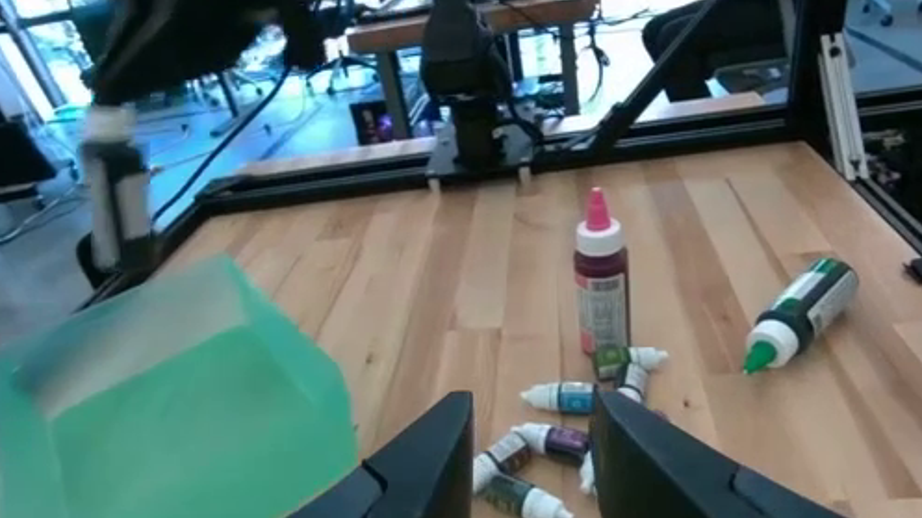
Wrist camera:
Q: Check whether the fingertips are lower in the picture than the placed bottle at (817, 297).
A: Yes.
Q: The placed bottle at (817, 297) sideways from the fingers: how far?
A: Right by 203 mm.
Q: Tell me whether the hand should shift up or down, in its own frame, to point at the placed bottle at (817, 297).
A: Down.
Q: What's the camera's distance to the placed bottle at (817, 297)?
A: 381 mm.
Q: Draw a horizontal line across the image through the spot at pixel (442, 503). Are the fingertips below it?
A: No.
